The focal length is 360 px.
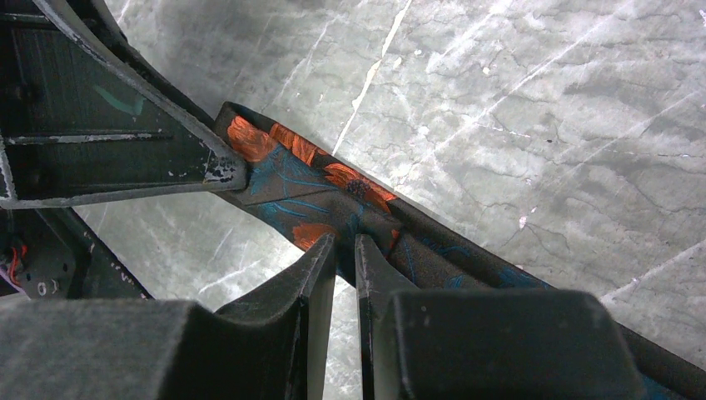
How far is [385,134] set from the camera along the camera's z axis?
6.14 inches

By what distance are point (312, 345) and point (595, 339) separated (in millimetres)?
69

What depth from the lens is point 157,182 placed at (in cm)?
15.0

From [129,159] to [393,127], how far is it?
0.355ft

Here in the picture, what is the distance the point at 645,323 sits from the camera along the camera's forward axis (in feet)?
0.389

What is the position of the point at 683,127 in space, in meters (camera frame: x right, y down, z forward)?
(0.102, -0.022, 0.112)

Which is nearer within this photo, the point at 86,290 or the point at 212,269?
the point at 212,269

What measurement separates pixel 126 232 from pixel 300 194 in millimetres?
157

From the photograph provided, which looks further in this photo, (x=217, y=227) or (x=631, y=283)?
(x=217, y=227)

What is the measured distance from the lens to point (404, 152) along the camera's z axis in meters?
0.153

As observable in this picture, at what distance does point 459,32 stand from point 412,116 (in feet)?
0.120

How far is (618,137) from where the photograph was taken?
0.119m

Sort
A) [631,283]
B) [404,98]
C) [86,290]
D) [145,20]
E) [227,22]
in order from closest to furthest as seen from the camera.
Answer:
1. [631,283]
2. [404,98]
3. [227,22]
4. [145,20]
5. [86,290]

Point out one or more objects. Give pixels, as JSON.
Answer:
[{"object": "tie", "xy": [292, 178]}]

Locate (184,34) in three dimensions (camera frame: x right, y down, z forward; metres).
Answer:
(-0.102, -0.095, 0.208)

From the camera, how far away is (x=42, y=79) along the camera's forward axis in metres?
0.127

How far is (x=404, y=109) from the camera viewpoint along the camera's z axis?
15.2 cm

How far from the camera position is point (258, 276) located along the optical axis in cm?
19.2
